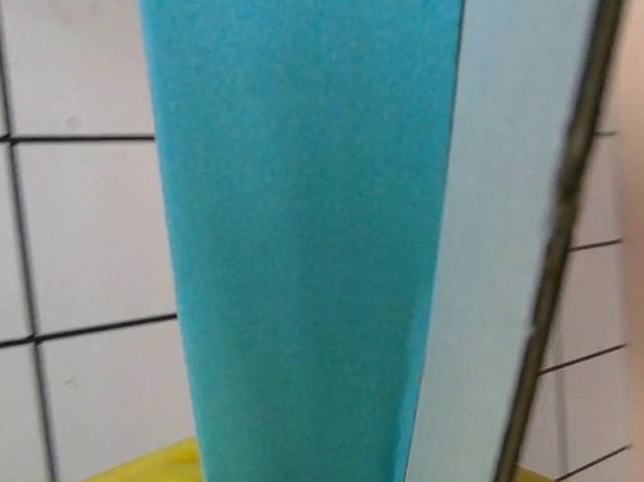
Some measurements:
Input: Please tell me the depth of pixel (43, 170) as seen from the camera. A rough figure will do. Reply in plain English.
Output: It's roughly 27 cm from the lens.
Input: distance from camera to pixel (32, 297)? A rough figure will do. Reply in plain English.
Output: That's 26 cm.
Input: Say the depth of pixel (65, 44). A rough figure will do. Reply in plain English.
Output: Approximately 27 cm.
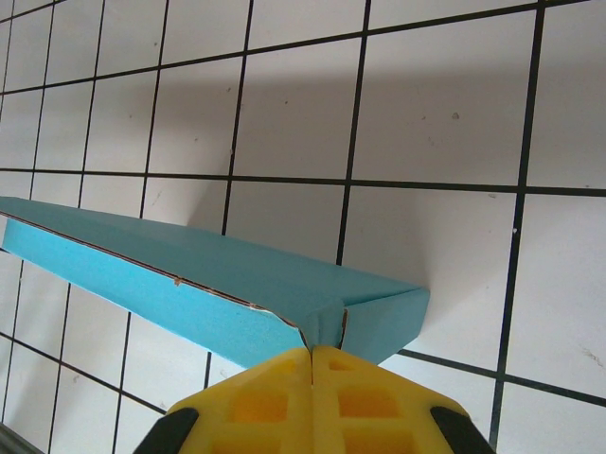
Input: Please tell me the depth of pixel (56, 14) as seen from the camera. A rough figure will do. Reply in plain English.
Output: It's roughly 44 cm from the lens.
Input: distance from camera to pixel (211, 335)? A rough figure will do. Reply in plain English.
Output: That's 12 cm.
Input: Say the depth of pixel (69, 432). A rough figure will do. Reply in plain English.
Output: Approximately 37 cm.
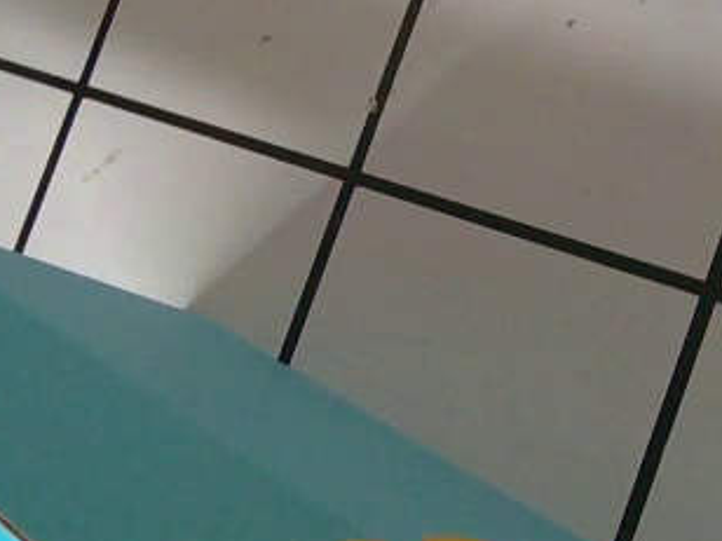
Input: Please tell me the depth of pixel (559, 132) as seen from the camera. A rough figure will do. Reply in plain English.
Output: It's roughly 24 cm from the lens.
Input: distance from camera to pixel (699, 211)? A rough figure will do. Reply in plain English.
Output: That's 23 cm.
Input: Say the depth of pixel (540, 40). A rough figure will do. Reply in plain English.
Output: Approximately 25 cm.
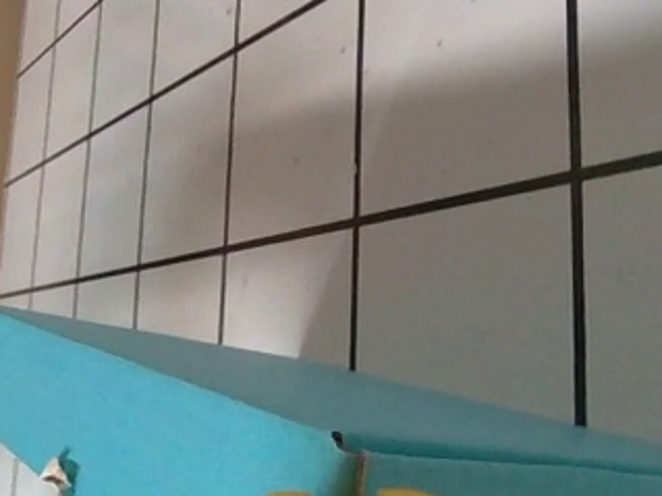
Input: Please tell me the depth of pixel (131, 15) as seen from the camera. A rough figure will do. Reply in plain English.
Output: It's roughly 53 cm from the lens.
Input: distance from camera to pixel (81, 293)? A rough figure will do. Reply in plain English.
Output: That's 54 cm.
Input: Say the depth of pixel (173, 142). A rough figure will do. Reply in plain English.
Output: Approximately 45 cm.
